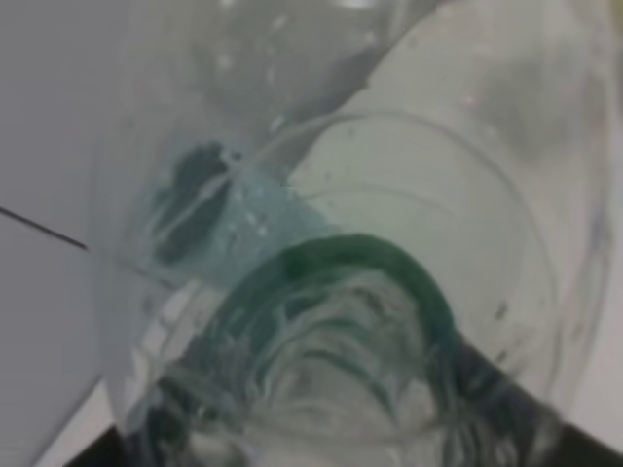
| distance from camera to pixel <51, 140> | 32.4 cm |
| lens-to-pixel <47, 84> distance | 30.5 cm |
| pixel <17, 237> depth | 34.5 cm |
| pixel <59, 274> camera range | 35.6 cm |
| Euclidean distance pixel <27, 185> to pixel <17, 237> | 3.4 cm |
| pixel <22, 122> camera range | 31.4 cm |
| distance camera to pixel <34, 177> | 33.2 cm |
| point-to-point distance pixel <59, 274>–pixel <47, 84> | 11.4 cm |
